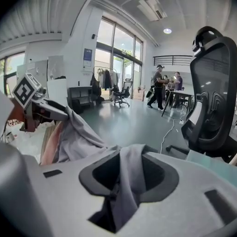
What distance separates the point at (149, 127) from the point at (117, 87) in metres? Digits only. 2.35
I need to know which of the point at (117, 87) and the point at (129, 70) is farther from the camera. point at (129, 70)
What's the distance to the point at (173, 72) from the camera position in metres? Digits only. 3.39
